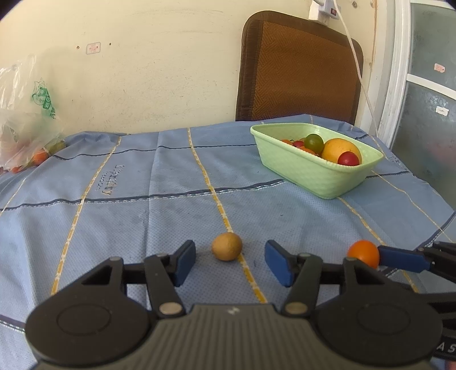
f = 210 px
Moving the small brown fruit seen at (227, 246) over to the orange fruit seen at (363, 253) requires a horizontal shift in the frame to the right.
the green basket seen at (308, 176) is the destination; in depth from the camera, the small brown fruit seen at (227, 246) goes farther
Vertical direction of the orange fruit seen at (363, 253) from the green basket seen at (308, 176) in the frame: down
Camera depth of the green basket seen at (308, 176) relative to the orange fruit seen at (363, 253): farther.
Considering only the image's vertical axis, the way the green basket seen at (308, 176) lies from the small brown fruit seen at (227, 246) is up.
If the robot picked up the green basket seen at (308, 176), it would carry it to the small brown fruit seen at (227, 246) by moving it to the left in the frame.
